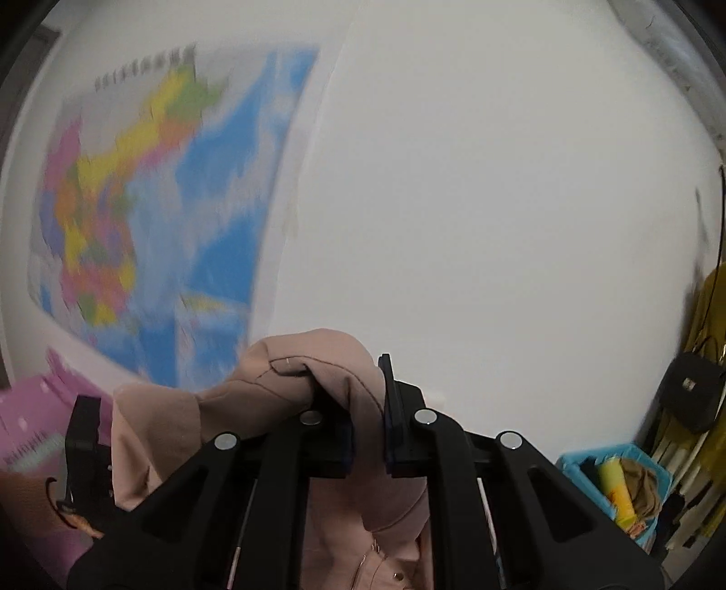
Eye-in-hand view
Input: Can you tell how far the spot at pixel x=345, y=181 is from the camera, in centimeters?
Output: Approximately 34.9 cm
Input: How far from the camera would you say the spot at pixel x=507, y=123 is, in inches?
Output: Approximately 12.9 in
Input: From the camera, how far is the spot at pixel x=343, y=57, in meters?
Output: Approximately 0.323 m
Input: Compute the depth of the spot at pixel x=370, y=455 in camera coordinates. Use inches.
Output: Approximately 3.2 in
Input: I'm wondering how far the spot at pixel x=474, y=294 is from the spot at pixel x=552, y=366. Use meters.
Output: Approximately 0.194 m
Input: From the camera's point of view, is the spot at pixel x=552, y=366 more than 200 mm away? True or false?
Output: True
